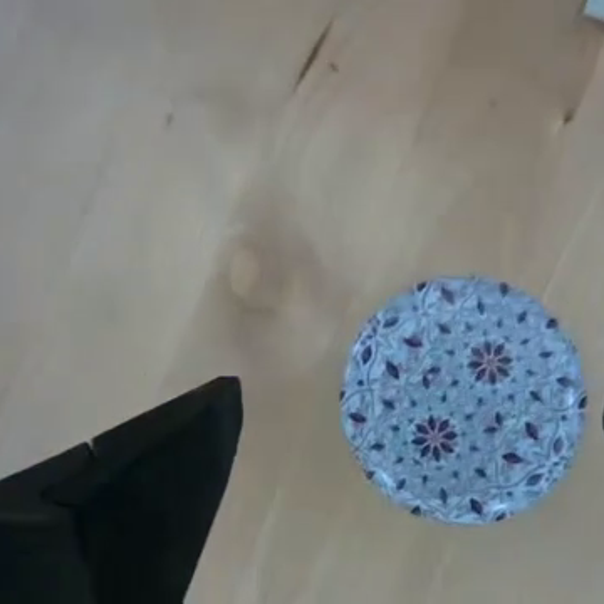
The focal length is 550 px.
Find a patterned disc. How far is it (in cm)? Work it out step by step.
Pixel: (463, 400)
Endpoints: (342, 382), (583, 417)
Size in the image = √((583 − 342)² + (417 − 382)²) = 244 px
Actual size ≈ 6.1 cm
Depth = focal length × actual size ÷ size in the image = 550 × 6.1 ÷ 244 = 13.8 cm
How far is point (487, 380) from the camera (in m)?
0.14
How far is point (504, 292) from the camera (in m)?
0.14
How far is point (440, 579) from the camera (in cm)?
17.2
